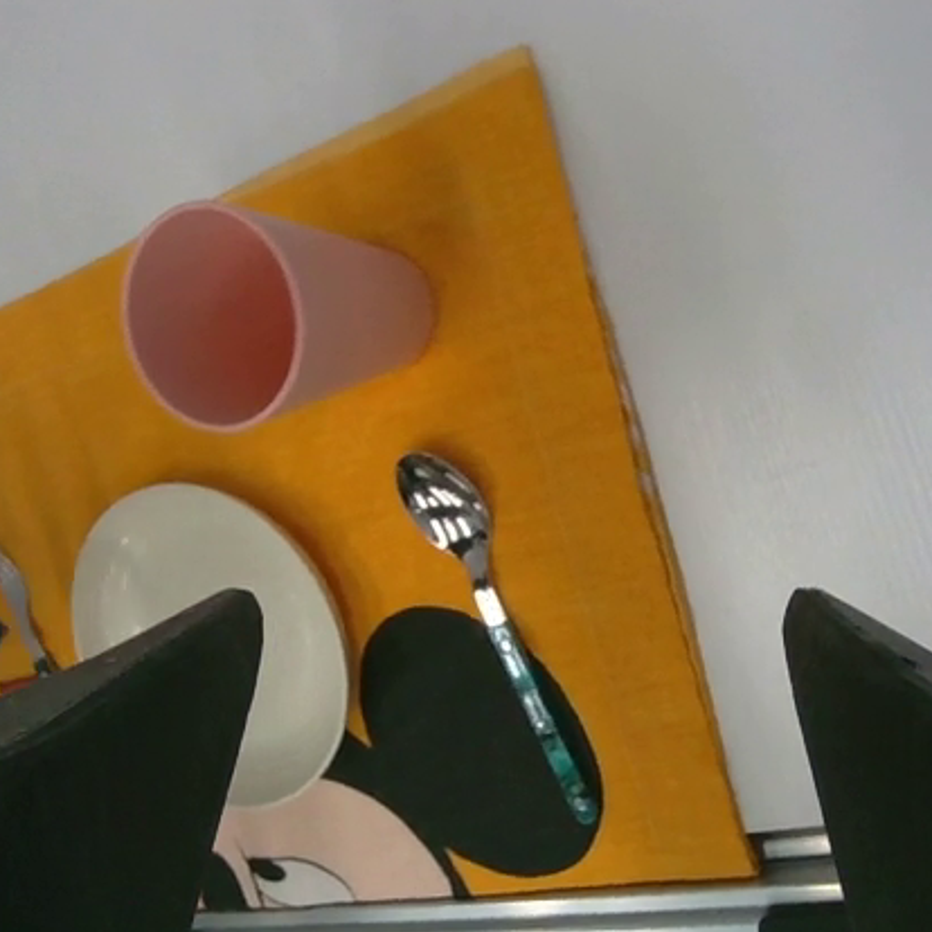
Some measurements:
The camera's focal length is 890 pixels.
Depth-wise, along the approach, the spoon at pixel (444, 505) lies in front of the fingers by 192 millimeters.
Looking down the gripper's axis, the fingertips are behind the cup at pixel (255, 314) by 236 millimeters.
Straight-line range from the fingertips to the plate at pixel (169, 545): 439 millimeters.
Horizontally, the spoon at pixel (444, 505) is offset from the gripper to the left.
